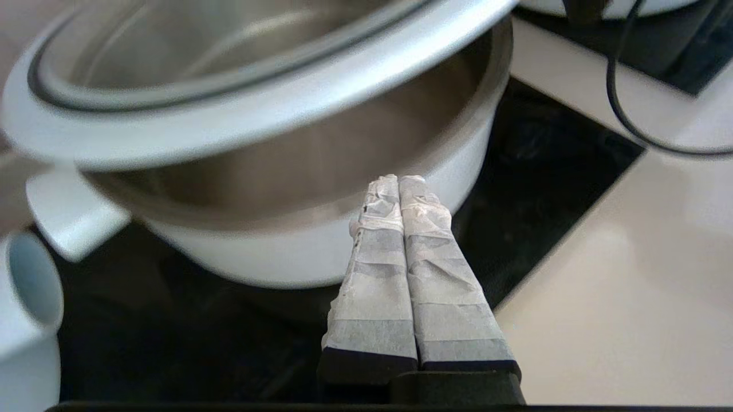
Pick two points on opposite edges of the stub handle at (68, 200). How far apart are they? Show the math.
Physical size ≈ 6.3 cm
Edges: (46, 171), (101, 244)
Size in pixels = √((101 − 46)² + (244 − 171)²) = 91 px
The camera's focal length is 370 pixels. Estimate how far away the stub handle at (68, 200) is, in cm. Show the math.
Depth = focal length × physical size ÷ size in pixels = 370 × 6.3 ÷ 91 = 25.6 cm
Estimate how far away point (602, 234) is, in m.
0.29
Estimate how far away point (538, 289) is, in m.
0.27
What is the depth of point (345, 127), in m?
0.36
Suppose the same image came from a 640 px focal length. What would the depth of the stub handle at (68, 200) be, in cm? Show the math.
Depth = focal length × physical size ÷ size in pixels = 640 × 6.3 ÷ 91 = 44.3 cm
